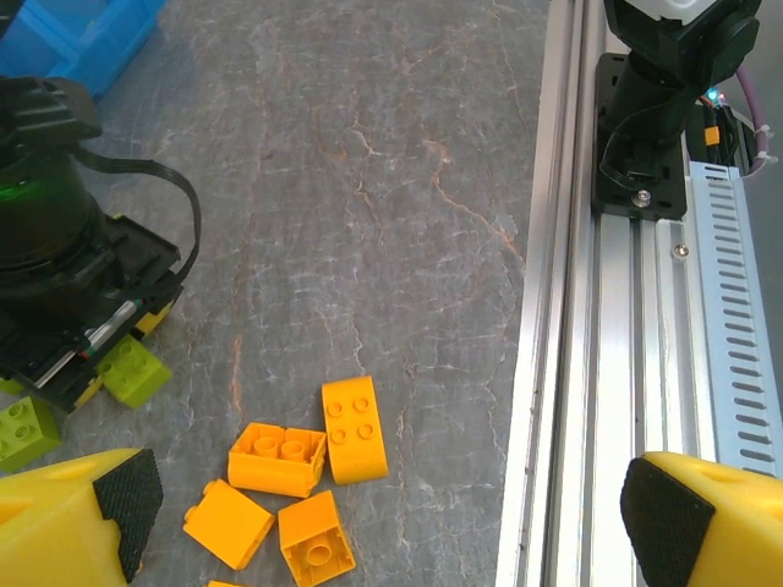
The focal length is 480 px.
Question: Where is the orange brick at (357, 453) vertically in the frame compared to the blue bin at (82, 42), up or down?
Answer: Down

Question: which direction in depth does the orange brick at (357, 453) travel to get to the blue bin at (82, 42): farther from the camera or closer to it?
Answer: Farther

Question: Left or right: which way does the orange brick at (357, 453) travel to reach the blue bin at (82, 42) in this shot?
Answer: Left

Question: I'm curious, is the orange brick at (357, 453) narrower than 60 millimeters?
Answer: Yep

